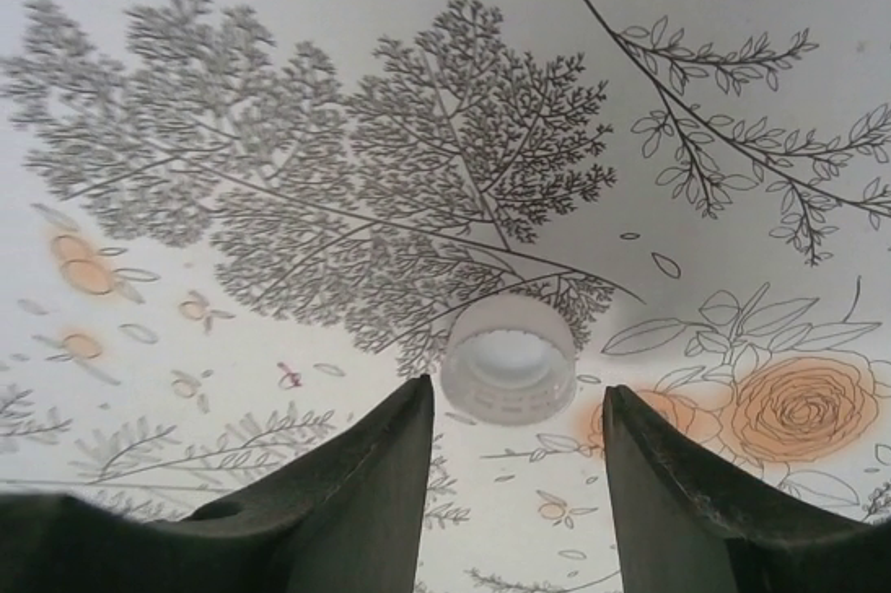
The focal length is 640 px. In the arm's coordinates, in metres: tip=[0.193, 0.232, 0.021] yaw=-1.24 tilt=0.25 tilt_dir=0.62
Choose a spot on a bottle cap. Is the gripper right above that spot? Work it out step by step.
Bottle cap: pixel (510, 355)
Spot straight below the gripper: (520, 369)
Error right in the picture ≈ -0.003 m
Error up in the picture ≈ 0.004 m
Picture right, in the arm's axes = (cos(yaw), sin(yaw)) = (cos(-1.24), sin(-1.24)) = (0.325, -0.946)
Picture up, in the arm's axes = (-sin(yaw), cos(yaw)) = (0.946, 0.325)
Move = error right · picture right + error up · picture up = -0.003 · (0.325, -0.946) + 0.004 · (0.946, 0.325) = (0.003, 0.004) m
Goal = tip + move = (0.193, 0.232) + (0.003, 0.004) = (0.196, 0.236) m
Distance to move = √(0.003² + 0.004²) = 0.005 m
Lined up (within 0.02 m)? 0.005 < 0.02, so yes
